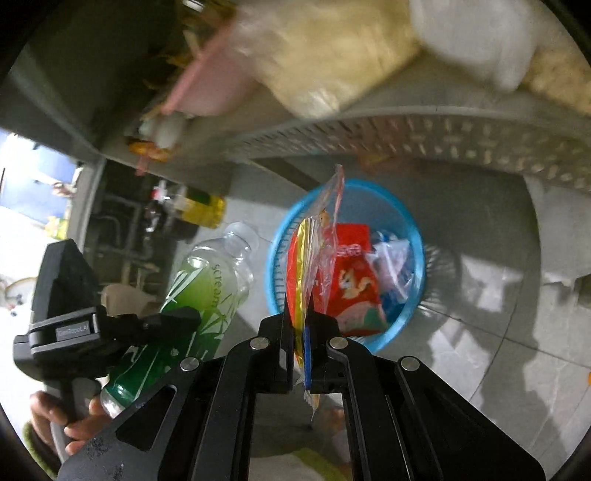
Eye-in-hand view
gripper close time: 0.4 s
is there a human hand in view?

Yes, a hand is visible at the lower left.

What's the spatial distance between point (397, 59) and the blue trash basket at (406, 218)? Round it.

0.17 meters

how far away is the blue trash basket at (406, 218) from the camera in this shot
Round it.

0.23 meters

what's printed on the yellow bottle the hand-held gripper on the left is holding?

that bottle is green, not yellow

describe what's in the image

A gripper holds a shiny plastic wrapper above a blue bin on a grey tiled floor, while a second gripper at left holds a clear and green bottle, with a metal shelf of bagged goods above.

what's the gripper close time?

0.4 s

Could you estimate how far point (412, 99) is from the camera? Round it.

0.10 meters

